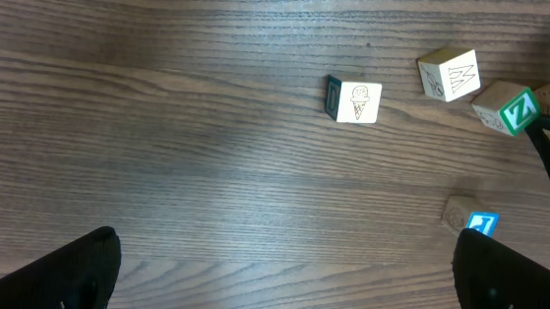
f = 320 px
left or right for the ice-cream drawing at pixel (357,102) right
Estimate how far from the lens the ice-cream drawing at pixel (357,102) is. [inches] approx. 8.8 inches
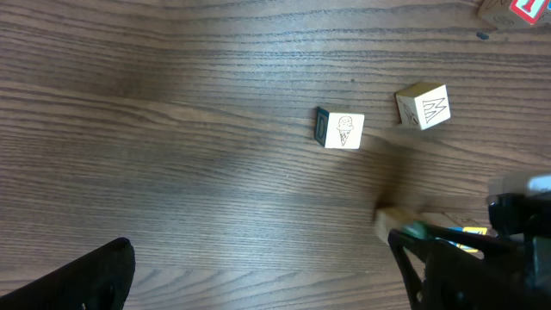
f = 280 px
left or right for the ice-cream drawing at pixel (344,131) right
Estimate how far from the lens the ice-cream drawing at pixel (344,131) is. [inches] approx. 8.9 inches
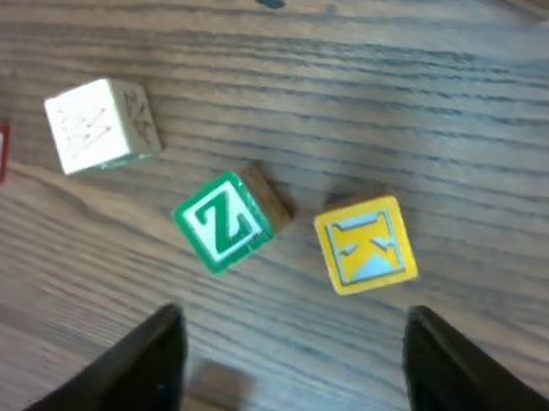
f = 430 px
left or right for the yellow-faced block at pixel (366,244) right
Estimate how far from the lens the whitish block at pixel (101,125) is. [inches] approx. 6.5 inches
